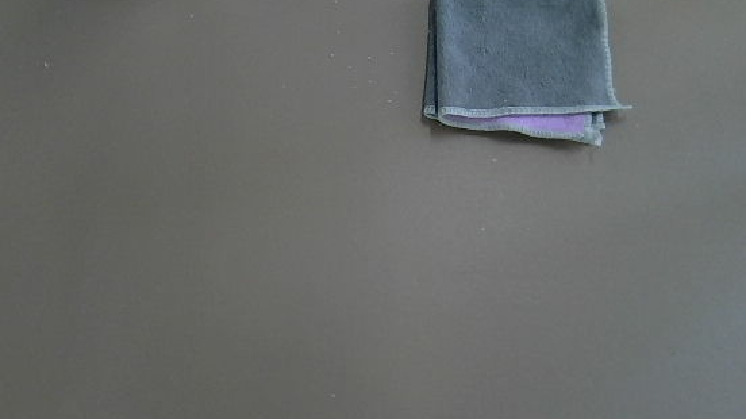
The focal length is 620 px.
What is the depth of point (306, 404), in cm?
36.8
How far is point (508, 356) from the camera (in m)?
0.377
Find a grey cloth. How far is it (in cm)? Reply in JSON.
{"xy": [515, 61], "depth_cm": 43.9}
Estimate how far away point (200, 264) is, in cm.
39.9
